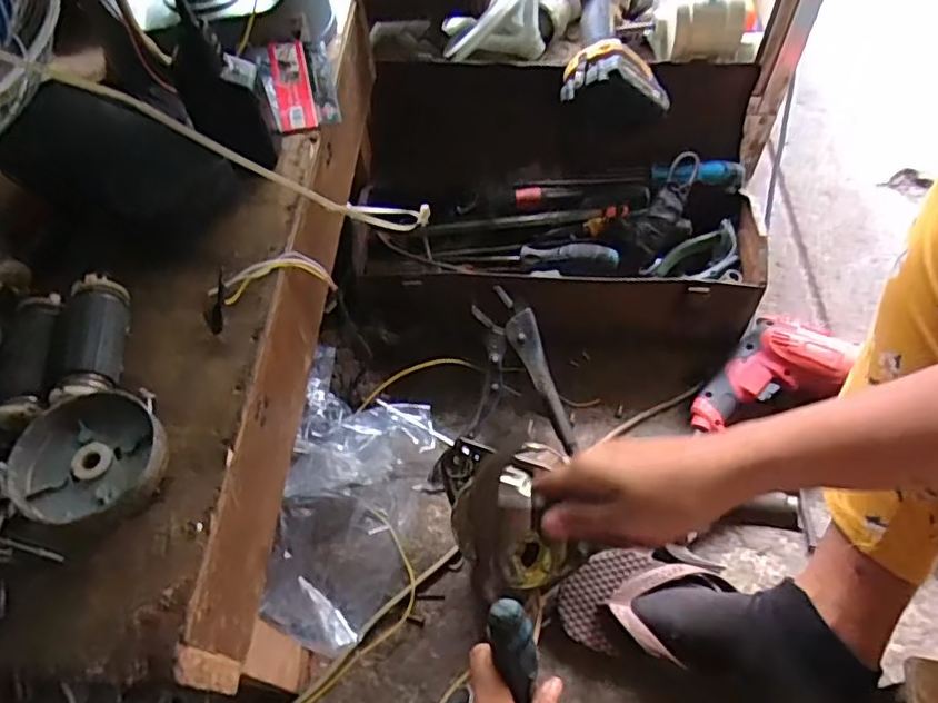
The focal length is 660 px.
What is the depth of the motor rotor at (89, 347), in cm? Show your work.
Edges: (96, 273), (78, 394)
True size ≈ 7.9 cm
Size in pixels = √((96 − 78)² + (394 − 273)²) = 122 px
Depth = focal length × true size ÷ size in pixels = 660 × 7.9 ÷ 122 = 42.7 cm
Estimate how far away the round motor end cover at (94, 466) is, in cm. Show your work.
Edges: (0, 463), (167, 463)
True size ≈ 9.1 cm
Size in pixels = 167 − 0 = 167 px
Depth = focal length × true size ÷ size in pixels = 660 × 9.1 ÷ 167 = 36.0 cm
